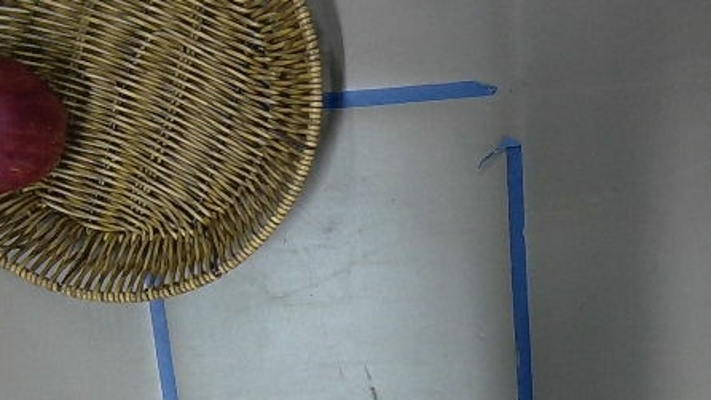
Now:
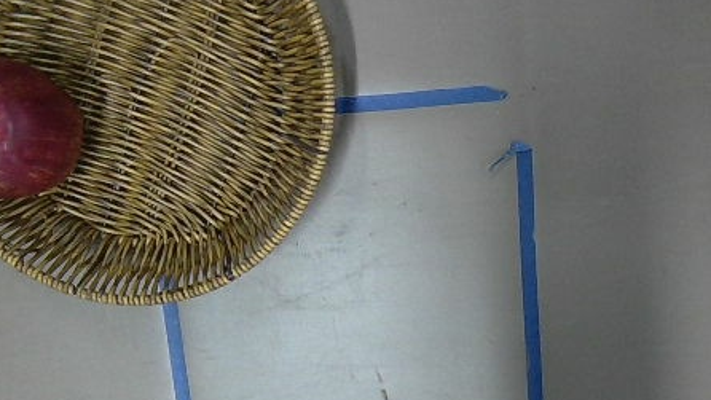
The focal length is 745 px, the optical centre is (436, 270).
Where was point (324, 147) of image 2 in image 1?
[311, 142]
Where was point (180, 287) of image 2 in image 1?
[166, 284]
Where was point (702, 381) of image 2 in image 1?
[692, 378]
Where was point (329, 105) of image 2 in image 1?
[316, 100]
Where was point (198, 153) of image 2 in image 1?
[184, 149]
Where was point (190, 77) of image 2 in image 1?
[176, 71]
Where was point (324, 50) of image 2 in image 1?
[311, 44]
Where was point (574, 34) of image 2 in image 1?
[564, 29]
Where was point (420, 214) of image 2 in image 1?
[408, 210]
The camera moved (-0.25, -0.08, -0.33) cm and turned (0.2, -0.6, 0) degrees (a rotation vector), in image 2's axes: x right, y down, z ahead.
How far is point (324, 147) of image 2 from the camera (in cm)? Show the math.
In image 1: (311, 142)
Lens distortion: small
With the camera's turn undone = (311, 142) rotated by (-0.2, 0.6, 0) degrees = (319, 145)
Disparity in x = 319 - 324 = -5 px, too small to triangulate
Depth ~ 42.4 cm
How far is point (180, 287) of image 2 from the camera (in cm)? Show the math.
In image 1: (166, 284)
Lens distortion: small
With the camera's turn undone = (166, 284) rotated by (-0.2, 0.6, 0) degrees = (175, 287)
Disparity in x = 175 - 180 = -5 px, too small to triangulate
Depth ~ 44.0 cm
